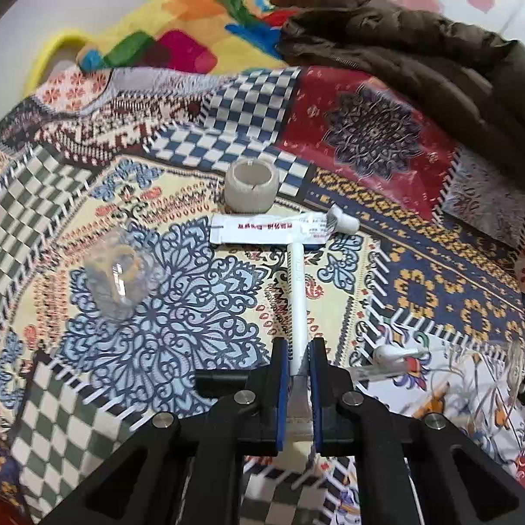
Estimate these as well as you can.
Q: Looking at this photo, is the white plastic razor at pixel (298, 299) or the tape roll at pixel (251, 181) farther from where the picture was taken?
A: tape roll
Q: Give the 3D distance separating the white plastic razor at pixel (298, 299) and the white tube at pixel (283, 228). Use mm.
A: 63
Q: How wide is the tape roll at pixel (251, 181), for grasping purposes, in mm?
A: 37
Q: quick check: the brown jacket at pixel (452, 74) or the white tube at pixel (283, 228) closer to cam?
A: white tube
